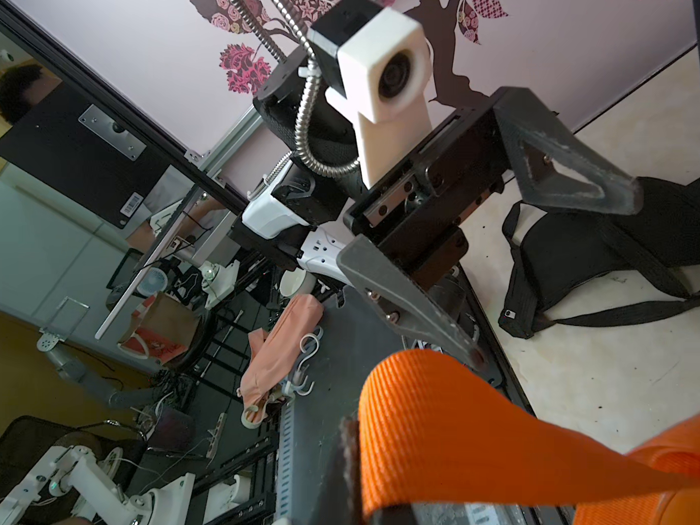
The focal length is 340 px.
- Is point 173,356 less than 3700 millimeters from the camera?
- yes
- Is point 60,96 less than 300 millimeters from the camera?
- no
- Is the black bag @ 627,244 less than 600 millimeters from the camera?
- yes
- Is point 130,93 less than 900 millimeters from the camera?
- yes
